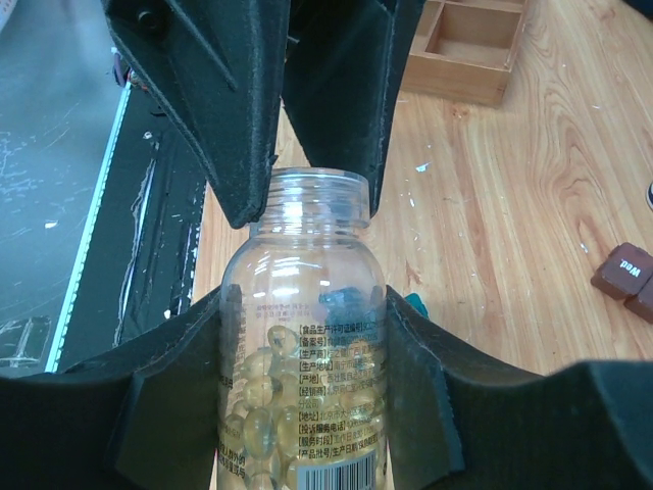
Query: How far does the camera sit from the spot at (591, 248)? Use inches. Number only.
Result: 13.4
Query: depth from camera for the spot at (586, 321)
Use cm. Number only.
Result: 31.5
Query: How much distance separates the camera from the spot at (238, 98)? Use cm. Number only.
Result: 10.0
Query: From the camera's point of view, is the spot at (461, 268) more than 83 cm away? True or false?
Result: False.
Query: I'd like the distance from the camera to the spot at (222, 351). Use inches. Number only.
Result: 4.3
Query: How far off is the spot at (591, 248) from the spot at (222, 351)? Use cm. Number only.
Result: 34.7
